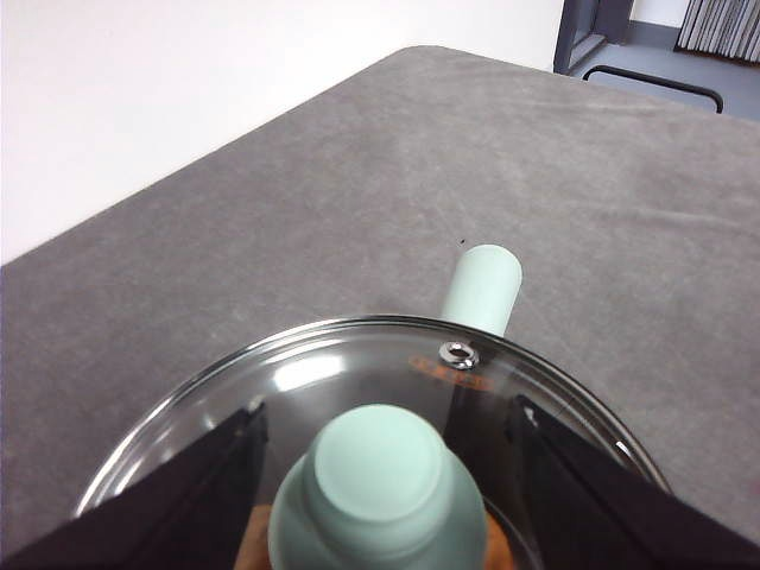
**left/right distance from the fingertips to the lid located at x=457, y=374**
right 2.3 cm

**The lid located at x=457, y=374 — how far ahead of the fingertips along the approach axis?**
6.0 cm

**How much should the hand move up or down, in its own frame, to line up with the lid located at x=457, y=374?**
down 2.4 cm

